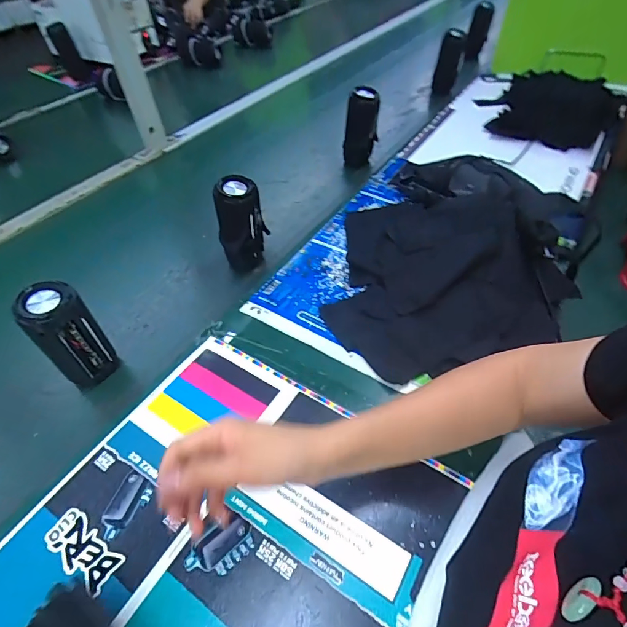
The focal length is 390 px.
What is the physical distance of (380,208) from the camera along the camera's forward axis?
692 millimetres

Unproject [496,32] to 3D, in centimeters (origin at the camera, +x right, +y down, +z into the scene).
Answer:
(53.5, -82.2, 113.0)

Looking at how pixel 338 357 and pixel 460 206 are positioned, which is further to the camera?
pixel 460 206

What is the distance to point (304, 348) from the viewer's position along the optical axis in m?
0.524

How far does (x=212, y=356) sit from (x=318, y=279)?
0.204 metres

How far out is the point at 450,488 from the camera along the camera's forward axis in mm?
398

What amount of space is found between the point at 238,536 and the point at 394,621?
156 mm

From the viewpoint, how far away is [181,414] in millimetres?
464

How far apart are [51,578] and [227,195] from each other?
1.527 ft

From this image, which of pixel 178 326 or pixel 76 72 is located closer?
pixel 178 326

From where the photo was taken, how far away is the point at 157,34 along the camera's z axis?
1160 mm

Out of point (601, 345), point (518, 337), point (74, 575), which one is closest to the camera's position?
point (601, 345)

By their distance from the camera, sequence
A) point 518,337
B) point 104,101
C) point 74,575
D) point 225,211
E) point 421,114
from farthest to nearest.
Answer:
1. point 104,101
2. point 421,114
3. point 225,211
4. point 518,337
5. point 74,575

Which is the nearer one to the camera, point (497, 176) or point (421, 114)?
point (497, 176)

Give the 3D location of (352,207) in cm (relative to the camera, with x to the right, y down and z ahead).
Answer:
(7.4, -20.0, 72.9)

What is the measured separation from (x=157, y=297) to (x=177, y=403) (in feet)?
0.660

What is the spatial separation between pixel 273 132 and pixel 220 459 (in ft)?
2.795

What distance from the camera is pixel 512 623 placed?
0.656 feet

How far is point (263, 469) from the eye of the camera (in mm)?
306

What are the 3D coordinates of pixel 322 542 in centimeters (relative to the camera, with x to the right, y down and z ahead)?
(0.9, 22.0, 37.2)

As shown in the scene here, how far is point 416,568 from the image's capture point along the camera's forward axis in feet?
1.160

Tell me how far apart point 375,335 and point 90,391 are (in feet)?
1.258

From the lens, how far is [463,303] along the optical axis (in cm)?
52.4
